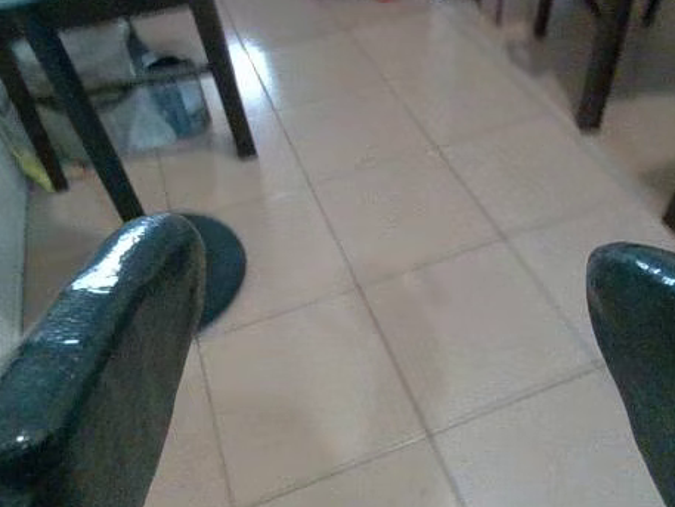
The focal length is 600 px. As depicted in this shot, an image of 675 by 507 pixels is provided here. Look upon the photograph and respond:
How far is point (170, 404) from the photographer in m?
0.093

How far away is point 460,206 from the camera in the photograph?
43.01 inches

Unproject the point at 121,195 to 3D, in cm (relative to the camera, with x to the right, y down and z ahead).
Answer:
(-30.8, -8.3, 86.8)

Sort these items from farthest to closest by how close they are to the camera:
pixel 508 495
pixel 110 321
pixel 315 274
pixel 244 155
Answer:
pixel 244 155, pixel 315 274, pixel 508 495, pixel 110 321

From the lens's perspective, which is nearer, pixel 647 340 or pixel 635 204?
pixel 647 340

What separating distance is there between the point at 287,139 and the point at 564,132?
0.575m

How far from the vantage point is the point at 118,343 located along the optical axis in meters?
0.068

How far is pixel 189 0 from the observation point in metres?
0.951

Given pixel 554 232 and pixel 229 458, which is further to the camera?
pixel 554 232

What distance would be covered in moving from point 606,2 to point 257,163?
0.716 metres

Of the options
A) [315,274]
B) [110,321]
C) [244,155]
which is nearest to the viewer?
[110,321]

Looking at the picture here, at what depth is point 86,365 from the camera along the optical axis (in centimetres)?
6.3

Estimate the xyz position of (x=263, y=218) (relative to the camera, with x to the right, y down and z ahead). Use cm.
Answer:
(-13.6, -6.6, 112.1)

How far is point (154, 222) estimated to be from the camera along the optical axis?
92mm

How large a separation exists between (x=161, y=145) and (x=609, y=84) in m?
0.912

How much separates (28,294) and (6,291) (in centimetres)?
6.0

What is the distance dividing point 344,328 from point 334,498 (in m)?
0.252

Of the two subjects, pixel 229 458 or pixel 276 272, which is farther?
pixel 276 272

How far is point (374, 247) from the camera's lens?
1.049m

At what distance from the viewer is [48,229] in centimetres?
114.9

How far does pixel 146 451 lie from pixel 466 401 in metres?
0.824

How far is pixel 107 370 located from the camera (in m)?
0.065

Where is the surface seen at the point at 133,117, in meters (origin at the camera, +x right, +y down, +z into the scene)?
(-0.407, -0.272, 1.200)
